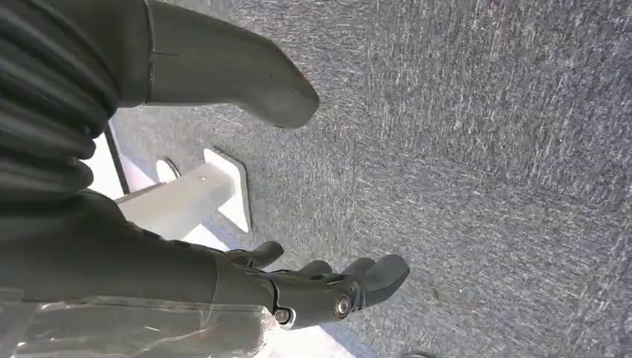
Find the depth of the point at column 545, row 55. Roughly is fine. 47 cm
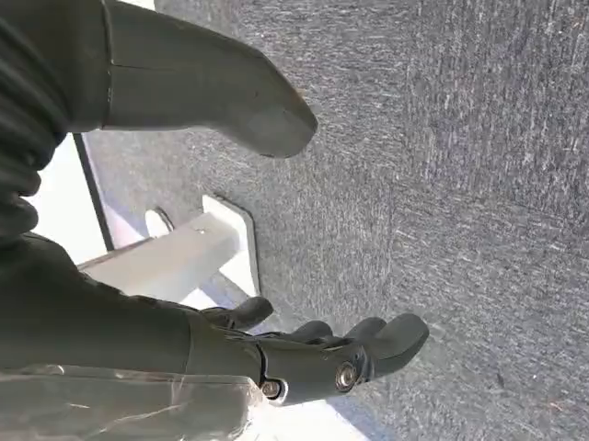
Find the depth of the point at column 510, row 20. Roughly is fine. 50 cm
